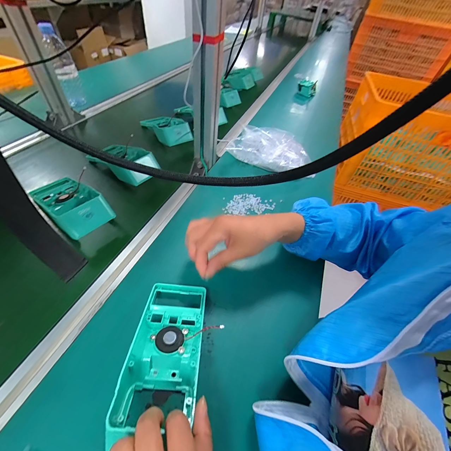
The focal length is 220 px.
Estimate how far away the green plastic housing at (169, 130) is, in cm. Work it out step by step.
Opposite edges: (140, 122), (193, 140)
Real size ≈ 15.7 cm
Size in pixels = √((193 − 140)² + (140 − 122)²) = 56 px
Distance from the camera = focal length × real size ÷ size in pixels = 220 × 15.7 ÷ 56 = 61.7 cm
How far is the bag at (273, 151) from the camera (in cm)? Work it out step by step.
Opposite edges: (236, 137), (310, 162)
Real size ≈ 20.2 cm
Size in pixels = √((310 − 236)² + (162 − 137)²) = 78 px
Distance from the camera = focal length × real size ÷ size in pixels = 220 × 20.2 ÷ 78 = 57.0 cm
